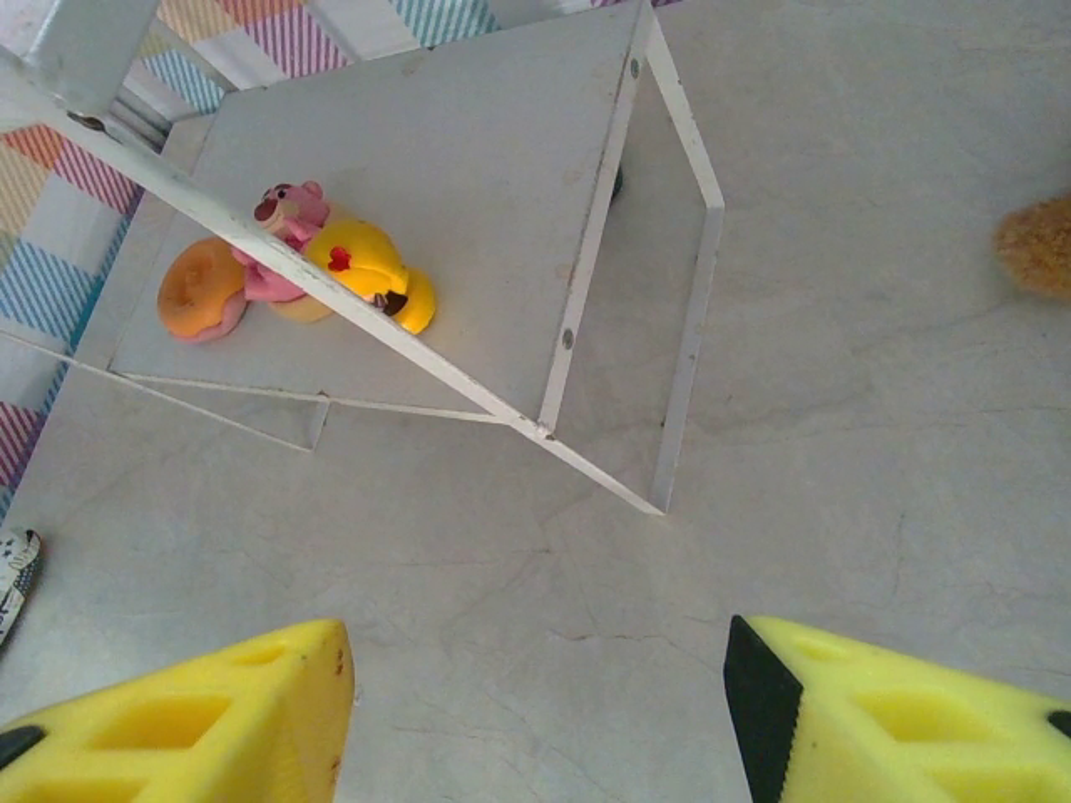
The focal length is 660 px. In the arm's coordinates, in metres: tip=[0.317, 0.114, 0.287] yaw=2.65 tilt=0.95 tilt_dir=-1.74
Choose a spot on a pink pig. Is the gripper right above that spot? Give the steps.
Pink pig: at (292, 209)
Where the gripper would land: (766, 682)
Offset right in the picture ≈ -0.149 m
Offset up in the picture ≈ 0.194 m
Picture right, in the arm's axes = (cos(yaw), sin(yaw)) = (cos(2.65), sin(2.65)) = (-0.882, 0.472)
Picture up, in the arm's axes = (-sin(yaw), cos(yaw)) = (-0.472, -0.882)
Move = offset right × picture right + offset up × picture up = -0.149 × (-0.882, 0.472) + 0.194 × (-0.472, -0.882) = (0.040, -0.241) m
New position = tip + move = (0.317, 0.114) + (0.040, -0.241) = (0.357, -0.127) m
Distance to move = √(0.040² + (-0.241)²) = 0.244 m
Lined up (within 0.02 m)? 0.244 ≥ 0.02, so no
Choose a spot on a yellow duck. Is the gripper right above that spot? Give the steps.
Yellow duck: at (352, 250)
Where the gripper would land: (766, 682)
Offset right in the picture ≈ -0.099 m
Offset up in the picture ≈ 0.145 m
Picture right, in the arm's axes = (cos(yaw), sin(yaw)) = (cos(2.65), sin(2.65)) = (-0.882, 0.472)
Picture up, in the arm's axes = (-sin(yaw), cos(yaw)) = (-0.472, -0.882)
Move = offset right × picture right + offset up × picture up = -0.099 × (-0.882, 0.472) + 0.145 × (-0.472, -0.882) = (0.019, -0.175) m
New position = tip + move = (0.317, 0.114) + (0.019, -0.175) = (0.336, -0.061) m
Distance to move = √(0.019² + (-0.175)²) = 0.176 m
Lined up (within 0.02 m)? 0.176 ≥ 0.02, so no
